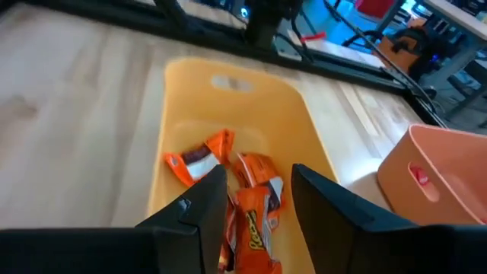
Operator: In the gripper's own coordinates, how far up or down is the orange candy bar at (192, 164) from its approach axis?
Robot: 5.3 cm down
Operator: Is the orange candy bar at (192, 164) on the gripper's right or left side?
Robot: left
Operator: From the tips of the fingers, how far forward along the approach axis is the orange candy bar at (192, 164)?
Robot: 11.6 cm
